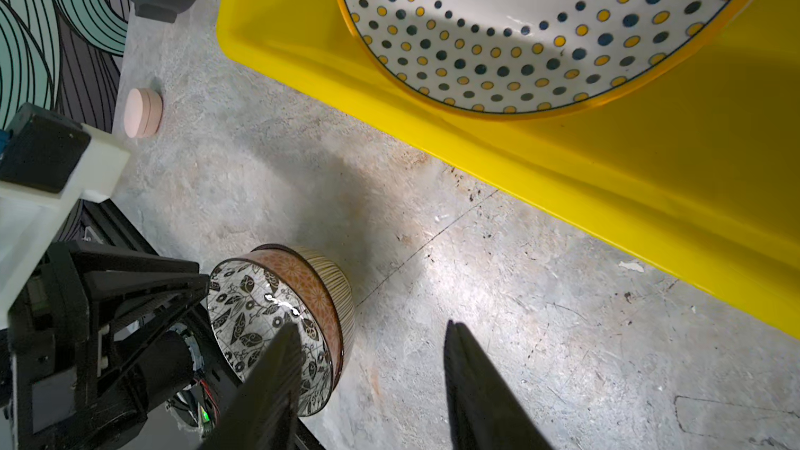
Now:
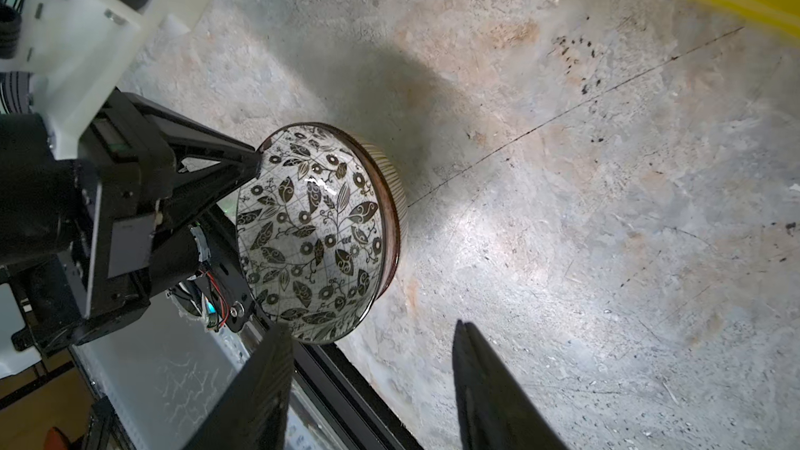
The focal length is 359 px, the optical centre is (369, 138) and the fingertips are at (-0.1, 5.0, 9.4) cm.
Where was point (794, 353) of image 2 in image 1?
[658, 402]
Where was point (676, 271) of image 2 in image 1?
[563, 340]
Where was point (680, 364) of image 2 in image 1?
[585, 423]
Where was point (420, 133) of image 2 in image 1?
[363, 238]
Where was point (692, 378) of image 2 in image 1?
[596, 436]
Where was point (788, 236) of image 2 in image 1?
[627, 303]
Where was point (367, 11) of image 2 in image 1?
[314, 144]
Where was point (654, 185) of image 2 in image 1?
[532, 269]
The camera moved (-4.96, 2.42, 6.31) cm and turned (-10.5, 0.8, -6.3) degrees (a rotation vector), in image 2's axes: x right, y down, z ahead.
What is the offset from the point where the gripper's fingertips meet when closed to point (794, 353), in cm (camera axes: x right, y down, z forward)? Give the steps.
Same point in image 1: (658, 402)
Lens distortion: small
With the camera's turn undone = (658, 402) rotated by (10.5, -0.8, 6.3) degrees = (595, 335)
Disparity in x = 595 − 794 = -199 px
Pixels from centre = 595 − 369 = 226 px
Depth = (focal length × move right − pixels from centre × move ahead) / disparity = (359 × (-4.96) − 226 × 6.31) / (-199) = (-1780.64 − 1426.06) / (-199) = -3206.7 / (-199) = 16.1 cm
Right of the camera ≈ 19.2 cm
Down from the camera ≈ 9.1 cm
From the fingertips = (right, down, depth) − fingertips = (19.2, 9.1, 16.1) − (-0.1, 5.0, 9.4) = (19.3, 4.1, 6.7) cm
Between the fingers? no
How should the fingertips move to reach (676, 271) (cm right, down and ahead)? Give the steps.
Same point in image 1: (563, 340)
Lens distortion: small
With the camera's turn undone = (563, 340) rotated by (10.5, -0.8, 6.3) degrees = (523, 277)
Disparity in x = 523 − 676 = -153 px
Pixels from centre = 523 − 369 = 154 px
Depth = (focal length × move right − pixels from centre × move ahead) / disparity = (359 × (-4.96) − 154 × 6.31) / (-153) = (-1780.64 − 971.74) / (-153) = -2752.38 / (-153) = 18.0 cm
Right of the camera ≈ 15.4 cm
Down from the camera ≈ 6.2 cm
From the fingertips = (right, down, depth) − fingertips = (15.4, 6.2, 18.0) − (-0.1, 5.0, 9.4) = (15.5, 1.2, 8.6) cm
Between the fingers? no
